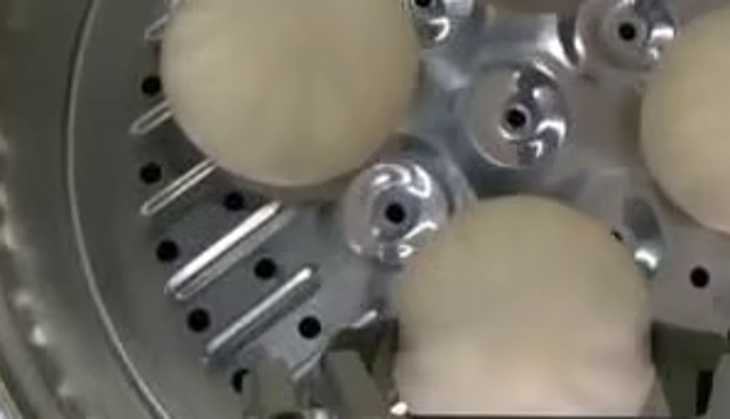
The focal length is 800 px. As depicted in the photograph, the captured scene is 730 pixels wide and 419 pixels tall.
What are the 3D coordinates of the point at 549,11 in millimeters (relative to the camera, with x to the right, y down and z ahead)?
(62, -66, 258)

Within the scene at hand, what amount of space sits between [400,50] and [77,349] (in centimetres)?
11.7

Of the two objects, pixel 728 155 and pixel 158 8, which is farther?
pixel 158 8

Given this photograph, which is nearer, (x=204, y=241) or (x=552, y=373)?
(x=552, y=373)

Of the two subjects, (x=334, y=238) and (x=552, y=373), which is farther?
(x=334, y=238)

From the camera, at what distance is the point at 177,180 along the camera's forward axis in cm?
25.7

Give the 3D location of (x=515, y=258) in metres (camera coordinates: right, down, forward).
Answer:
(0.043, 0.014, 0.227)

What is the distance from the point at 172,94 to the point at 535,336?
4.70 inches

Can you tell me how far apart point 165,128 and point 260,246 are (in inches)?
1.86

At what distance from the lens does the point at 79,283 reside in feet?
0.789

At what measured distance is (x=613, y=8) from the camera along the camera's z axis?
0.841 feet

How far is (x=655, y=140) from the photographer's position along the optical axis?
241mm

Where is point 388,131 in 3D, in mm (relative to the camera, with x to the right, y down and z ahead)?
(7, -23, 238)

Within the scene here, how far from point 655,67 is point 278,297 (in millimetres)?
142

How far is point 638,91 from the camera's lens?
0.838ft

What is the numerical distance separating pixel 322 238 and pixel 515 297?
6.5cm

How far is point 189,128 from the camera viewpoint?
23.0 cm

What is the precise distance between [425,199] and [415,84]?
0.120 feet

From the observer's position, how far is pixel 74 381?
0.713 feet

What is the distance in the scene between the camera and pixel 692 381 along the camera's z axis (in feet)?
0.602

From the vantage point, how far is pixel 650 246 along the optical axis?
0.249 m
